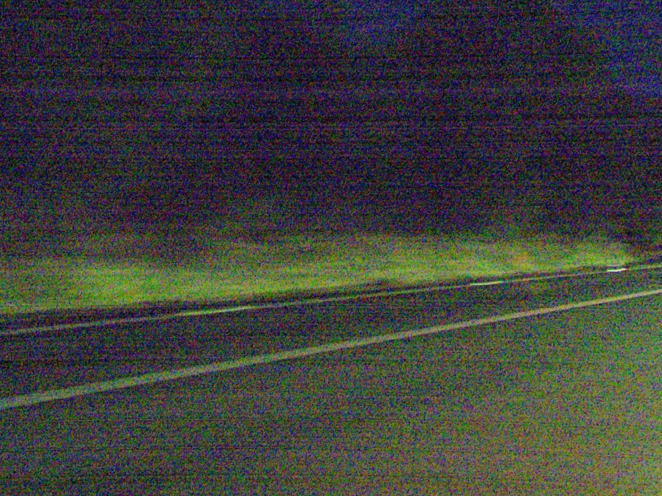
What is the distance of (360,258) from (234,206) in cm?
466

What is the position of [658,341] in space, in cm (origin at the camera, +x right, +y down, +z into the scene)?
(434, 119, 975)

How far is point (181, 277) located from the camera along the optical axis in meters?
16.1

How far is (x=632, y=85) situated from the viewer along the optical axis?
196 ft

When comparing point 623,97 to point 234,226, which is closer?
point 234,226

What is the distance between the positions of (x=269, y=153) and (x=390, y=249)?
6.01 m

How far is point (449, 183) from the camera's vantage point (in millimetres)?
30840

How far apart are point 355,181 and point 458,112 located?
22.0 ft

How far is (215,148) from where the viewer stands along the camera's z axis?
2020cm

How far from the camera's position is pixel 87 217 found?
1662cm

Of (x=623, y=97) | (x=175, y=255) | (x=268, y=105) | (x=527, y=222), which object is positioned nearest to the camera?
(x=175, y=255)

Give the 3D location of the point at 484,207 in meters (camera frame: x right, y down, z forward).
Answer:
(6.60, -1.74, 30.58)

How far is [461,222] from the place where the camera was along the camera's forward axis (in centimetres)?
3012

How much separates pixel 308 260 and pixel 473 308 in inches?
314

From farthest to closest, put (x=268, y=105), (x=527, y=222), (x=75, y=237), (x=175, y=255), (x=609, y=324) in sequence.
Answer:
(x=527, y=222)
(x=268, y=105)
(x=175, y=255)
(x=75, y=237)
(x=609, y=324)

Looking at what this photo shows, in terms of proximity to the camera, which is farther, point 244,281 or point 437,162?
point 437,162

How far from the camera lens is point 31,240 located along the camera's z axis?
1442cm

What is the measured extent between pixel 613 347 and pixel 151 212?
13.1m

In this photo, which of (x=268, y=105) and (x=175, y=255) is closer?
(x=175, y=255)

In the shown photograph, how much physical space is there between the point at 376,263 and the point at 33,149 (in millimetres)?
12062

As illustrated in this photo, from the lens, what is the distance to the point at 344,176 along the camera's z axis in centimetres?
2647

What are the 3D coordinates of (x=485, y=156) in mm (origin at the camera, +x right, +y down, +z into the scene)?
(6295, -3664, 28875)

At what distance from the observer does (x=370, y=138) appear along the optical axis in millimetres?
25115
